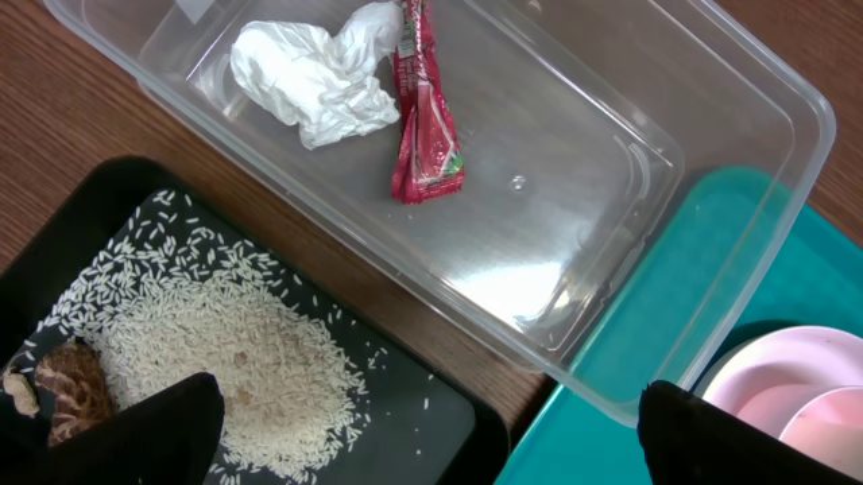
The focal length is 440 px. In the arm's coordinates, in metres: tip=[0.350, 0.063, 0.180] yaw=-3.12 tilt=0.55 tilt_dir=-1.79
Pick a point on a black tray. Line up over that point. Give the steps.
Black tray: at (88, 221)
Going straight down, the gripper lands at: (387, 317)
Gap right in the image: about -0.165 m
Gap up in the image: about 0.054 m
Image right, in the arm's axes = (cos(yaw), sin(yaw)) = (cos(-3.12), sin(-3.12)) = (-1.000, -0.022)
Image up, in the arm's axes = (-sin(yaw), cos(yaw)) = (0.022, -1.000)
Move = gap right * image right + gap up * image up = -0.165 * (-1.000, -0.022) + 0.054 * (0.022, -1.000) = (0.166, -0.050) m
New position = tip + move = (0.350, 0.063) + (0.166, -0.050) = (0.516, 0.013) m
Distance to move = sqrt(0.166^2 + (-0.050)^2) = 0.173 m
Already lined up (within 0.02 m)? 0.173 >= 0.02, so no
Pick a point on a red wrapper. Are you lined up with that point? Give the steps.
Red wrapper: at (429, 169)
Going straight down, the gripper lands at: (387, 317)
Gap right in the image: about 0.021 m
Gap up in the image: about 0.090 m
Image right, in the arm's axes = (cos(yaw), sin(yaw)) = (cos(-3.12), sin(-3.12)) = (-1.000, -0.022)
Image up, in the arm's axes = (-sin(yaw), cos(yaw)) = (0.022, -1.000)
Move = gap right * image right + gap up * image up = 0.021 * (-1.000, -0.022) + 0.090 * (0.022, -1.000) = (-0.019, -0.090) m
New position = tip + move = (0.350, 0.063) + (-0.019, -0.090) = (0.331, -0.027) m
Distance to move = sqrt((-0.019)^2 + (-0.090)^2) = 0.092 m
Lined up (within 0.02 m)? 0.092 >= 0.02, so no
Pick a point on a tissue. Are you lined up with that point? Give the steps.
Tissue: at (304, 72)
Going straight down, the gripper lands at: (387, 317)
Gap right in the image: about -0.047 m
Gap up in the image: about 0.129 m
Image right, in the arm's axes = (cos(yaw), sin(yaw)) = (cos(-3.12), sin(-3.12)) = (-1.000, -0.022)
Image up, in the arm's axes = (-sin(yaw), cos(yaw)) = (0.022, -1.000)
Move = gap right * image right + gap up * image up = -0.047 * (-1.000, -0.022) + 0.129 * (0.022, -1.000) = (0.050, -0.128) m
New position = tip + move = (0.350, 0.063) + (0.050, -0.128) = (0.400, -0.065) m
Distance to move = sqrt(0.050^2 + (-0.128)^2) = 0.137 m
Lined up (within 0.02 m)? 0.137 >= 0.02, so no
